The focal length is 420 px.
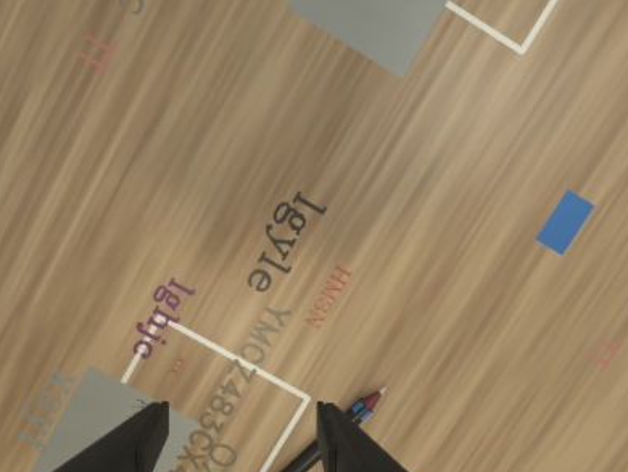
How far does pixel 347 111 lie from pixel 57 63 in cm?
13.1

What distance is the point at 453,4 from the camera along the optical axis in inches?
7.77

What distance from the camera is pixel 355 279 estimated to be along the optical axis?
0.202m

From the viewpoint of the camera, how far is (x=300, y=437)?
0.206 meters

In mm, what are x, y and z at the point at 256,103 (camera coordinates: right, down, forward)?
(-26, -59, 192)

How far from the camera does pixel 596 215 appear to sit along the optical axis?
0.694ft

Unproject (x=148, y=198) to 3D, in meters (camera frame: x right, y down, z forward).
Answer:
(-0.077, -0.017, 0.190)

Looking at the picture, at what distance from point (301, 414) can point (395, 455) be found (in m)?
0.052

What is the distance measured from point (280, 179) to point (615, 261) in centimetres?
16.4

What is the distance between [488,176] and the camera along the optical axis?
205mm

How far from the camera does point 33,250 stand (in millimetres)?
186

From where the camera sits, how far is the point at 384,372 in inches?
8.16

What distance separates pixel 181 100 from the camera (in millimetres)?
188

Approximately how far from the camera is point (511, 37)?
0.201m

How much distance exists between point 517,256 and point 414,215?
54 mm

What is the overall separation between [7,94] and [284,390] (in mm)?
187

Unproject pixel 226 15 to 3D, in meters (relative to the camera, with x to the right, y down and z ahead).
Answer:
(-0.039, -0.097, 0.188)
